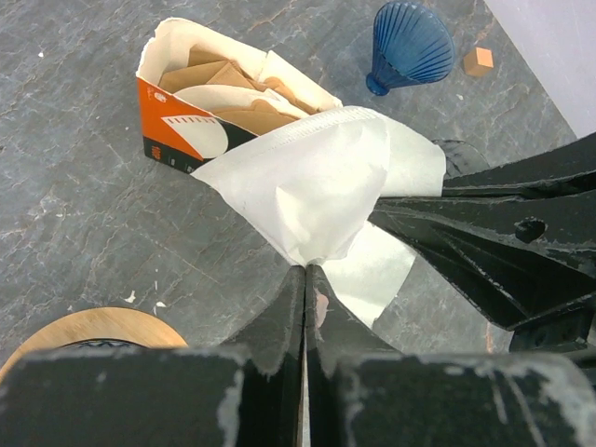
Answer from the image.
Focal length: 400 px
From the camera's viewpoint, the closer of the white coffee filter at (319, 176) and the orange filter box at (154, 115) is the white coffee filter.
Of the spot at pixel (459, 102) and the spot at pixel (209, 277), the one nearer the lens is the spot at pixel (209, 277).
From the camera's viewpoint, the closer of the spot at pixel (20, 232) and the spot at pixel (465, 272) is the spot at pixel (465, 272).
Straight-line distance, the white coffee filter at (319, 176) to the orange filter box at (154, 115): 19.8 cm.
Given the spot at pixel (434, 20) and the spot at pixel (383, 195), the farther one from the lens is the spot at pixel (434, 20).
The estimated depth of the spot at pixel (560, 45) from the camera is 55.5 cm.
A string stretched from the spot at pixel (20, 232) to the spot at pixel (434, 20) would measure 43.8 cm.
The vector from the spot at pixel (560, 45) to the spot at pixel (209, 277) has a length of 57.5 cm.
